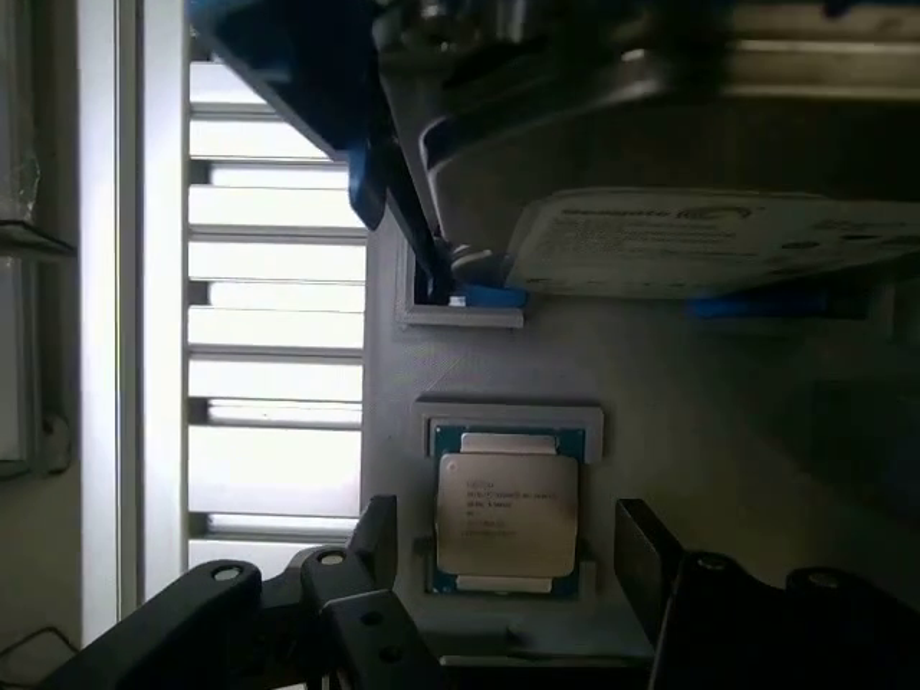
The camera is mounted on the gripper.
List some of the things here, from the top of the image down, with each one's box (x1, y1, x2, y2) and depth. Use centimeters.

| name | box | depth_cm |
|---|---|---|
| silver hard drive | [375, 0, 920, 298] | 6.4 |
| silver computer processor | [437, 453, 578, 579] | 16.9 |

